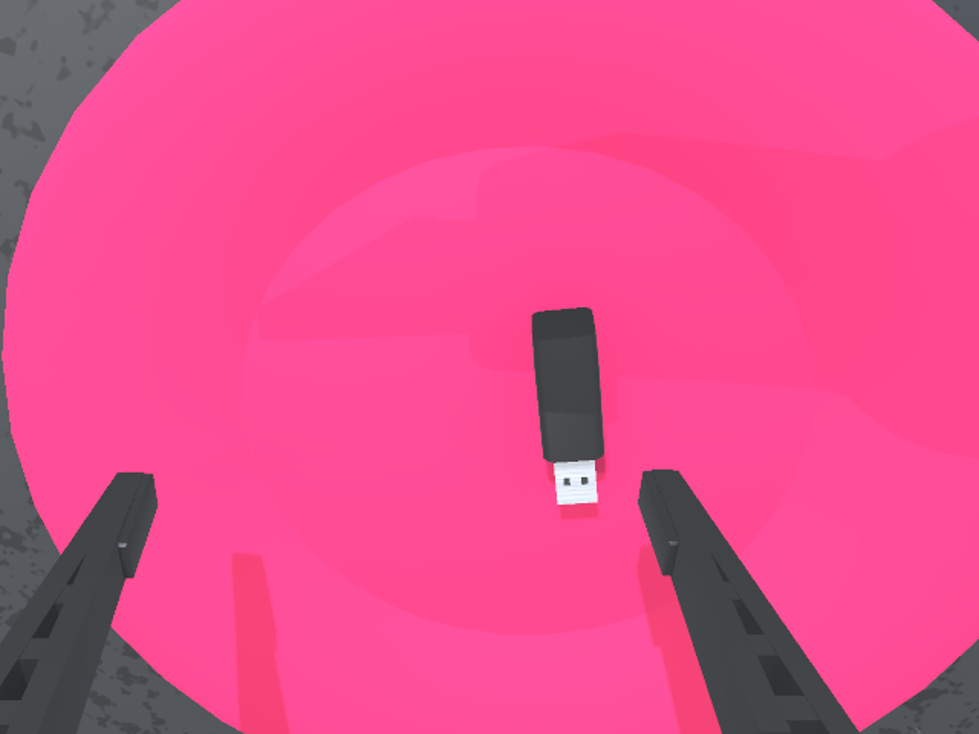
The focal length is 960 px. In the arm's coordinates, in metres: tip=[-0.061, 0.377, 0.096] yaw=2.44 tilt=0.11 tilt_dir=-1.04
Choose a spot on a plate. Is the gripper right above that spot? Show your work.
Plate: at (387, 280)
Going straight down, the gripper lands at: (421, 357)
Gap right in the image ≈ -0.006 m
Gap up in the image ≈ 0.017 m
Image right, in the arm's axes = (cos(yaw), sin(yaw)) = (cos(2.44), sin(2.44)) = (-0.764, 0.645)
Image up, in the arm's axes = (-sin(yaw), cos(yaw)) = (-0.645, -0.764)
Move = gap right × image right + gap up × image up = -0.006 × (-0.764, 0.645) + 0.017 × (-0.645, -0.764) = (-0.006, -0.017) m
New position = tip + move = (-0.061, 0.377) + (-0.006, -0.017) = (-0.067, 0.360) m
Length of the move = √((-0.006)² + (-0.017)²) = 0.018 m
Lined up (within 0.02 m)? 0.018 < 0.02, so yes
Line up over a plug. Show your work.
Plug: at (569, 399)
Going straight down, the gripper lands at: (421, 357)
Gap right in the image ≈ 0.030 m
Gap up in the image ≈ -0.001 m
Image right, in the arm's axes = (cos(yaw), sin(yaw)) = (cos(2.44), sin(2.44)) = (-0.764, 0.645)
Image up, in the arm's axes = (-sin(yaw), cos(yaw)) = (-0.645, -0.764)
Move = gap right × image right + gap up × image up = 0.030 × (-0.764, 0.645) + (-0.001) × (-0.645, -0.764) = (-0.022, 0.020) m
New position = tip + move = (-0.061, 0.377) + (-0.022, 0.020) = (-0.083, 0.397) m
Length of the move = √((-0.022)² + 0.020²) = 0.030 m
Lined up to begin with (within 0.02 m)? 0.030 ≥ 0.02, so no
